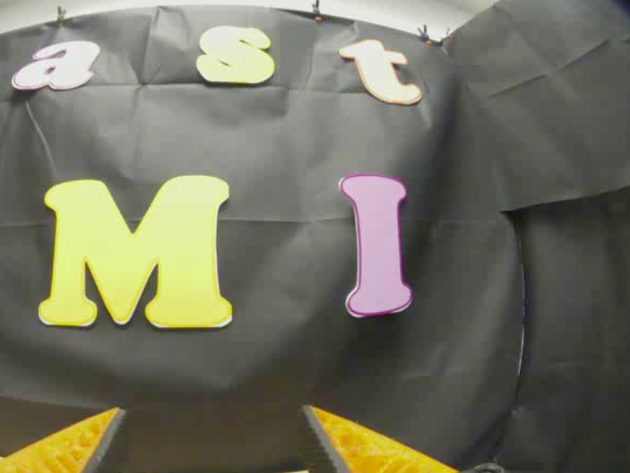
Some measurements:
depth to the spot at pixel (415,418) (centimeters): 65.7
how much farther the spot at pixel (23,77) is than the spot at pixel (94,319) (centimeters): 11.0
the spot at pixel (206,248) distance from lens (centimeters): 57.8
distance camera to the spot at pixel (347,24) (centimeters): 101.2
